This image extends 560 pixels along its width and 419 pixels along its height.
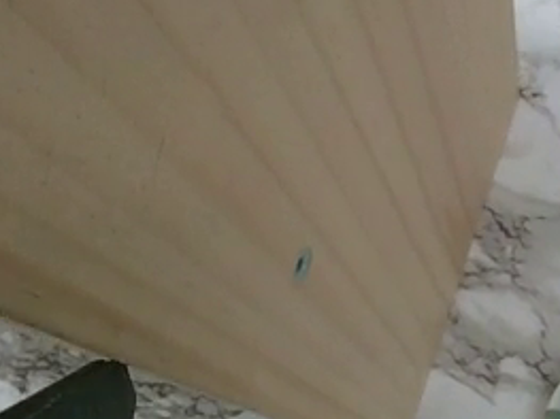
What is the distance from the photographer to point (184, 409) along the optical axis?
422 millimetres

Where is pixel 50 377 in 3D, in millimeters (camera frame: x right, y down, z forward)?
(-119, 89, 452)

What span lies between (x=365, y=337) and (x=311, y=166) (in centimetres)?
9.7

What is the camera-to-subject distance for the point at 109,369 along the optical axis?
14.5cm

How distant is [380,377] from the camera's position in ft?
1.023

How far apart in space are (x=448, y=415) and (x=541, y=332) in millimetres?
59

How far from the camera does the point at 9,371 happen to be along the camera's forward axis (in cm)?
46.0

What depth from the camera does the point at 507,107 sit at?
0.403m

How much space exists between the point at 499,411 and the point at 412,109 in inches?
7.13

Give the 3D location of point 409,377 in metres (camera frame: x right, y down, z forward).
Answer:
(0.056, 0.073, 0.354)

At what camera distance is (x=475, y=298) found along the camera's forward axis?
1.304ft

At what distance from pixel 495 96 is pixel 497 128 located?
30 millimetres

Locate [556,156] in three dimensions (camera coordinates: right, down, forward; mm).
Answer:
(140, -27, 411)

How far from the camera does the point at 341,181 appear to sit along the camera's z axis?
0.224 m

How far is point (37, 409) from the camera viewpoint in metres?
0.121

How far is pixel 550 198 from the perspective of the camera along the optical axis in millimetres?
404
